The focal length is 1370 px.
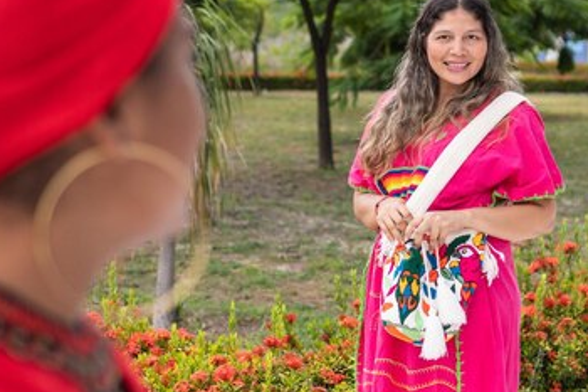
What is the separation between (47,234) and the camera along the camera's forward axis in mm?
1073

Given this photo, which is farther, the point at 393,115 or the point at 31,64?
the point at 393,115

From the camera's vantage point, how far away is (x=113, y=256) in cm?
116

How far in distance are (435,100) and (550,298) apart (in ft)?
9.12

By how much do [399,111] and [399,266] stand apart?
465 millimetres

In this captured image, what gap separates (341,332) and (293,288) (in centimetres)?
398

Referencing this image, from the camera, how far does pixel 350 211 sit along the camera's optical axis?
553 inches

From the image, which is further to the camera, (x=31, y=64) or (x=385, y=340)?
(x=385, y=340)

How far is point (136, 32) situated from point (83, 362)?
0.89 ft

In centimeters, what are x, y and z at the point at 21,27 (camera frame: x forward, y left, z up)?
(99, 20, 12)

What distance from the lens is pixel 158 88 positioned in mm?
1126

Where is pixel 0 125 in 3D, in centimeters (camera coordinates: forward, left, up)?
(100, 22, 5)

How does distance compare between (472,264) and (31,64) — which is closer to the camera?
(31,64)

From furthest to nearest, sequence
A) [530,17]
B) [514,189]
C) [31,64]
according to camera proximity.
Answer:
[530,17]
[514,189]
[31,64]

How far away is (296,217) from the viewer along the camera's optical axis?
1349 cm

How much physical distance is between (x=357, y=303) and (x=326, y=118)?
1162 cm

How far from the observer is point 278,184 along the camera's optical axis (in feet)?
53.4

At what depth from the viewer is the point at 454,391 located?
403 centimetres

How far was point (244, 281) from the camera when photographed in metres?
10.3

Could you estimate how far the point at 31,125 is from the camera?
1013 millimetres

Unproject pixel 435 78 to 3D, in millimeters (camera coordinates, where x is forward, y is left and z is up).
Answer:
(4155, -430, 356)

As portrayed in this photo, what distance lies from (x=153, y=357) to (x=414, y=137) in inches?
66.5

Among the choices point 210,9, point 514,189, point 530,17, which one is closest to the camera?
point 514,189
